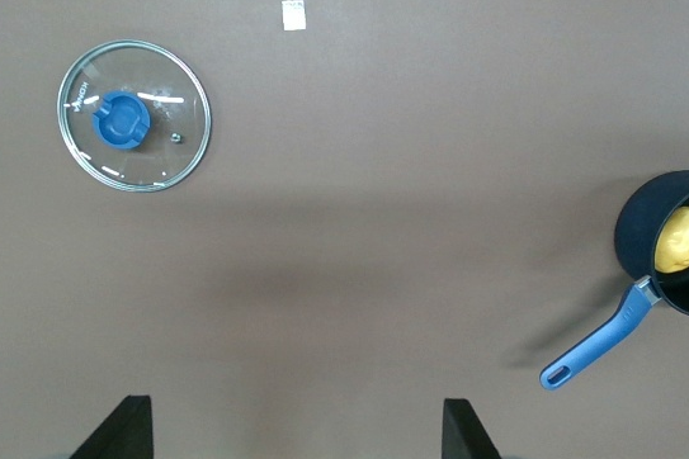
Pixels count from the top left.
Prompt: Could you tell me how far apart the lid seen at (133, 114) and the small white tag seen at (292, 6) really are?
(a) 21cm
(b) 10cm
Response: (a) 21cm

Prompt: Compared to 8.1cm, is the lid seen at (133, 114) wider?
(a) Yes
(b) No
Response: (a) Yes

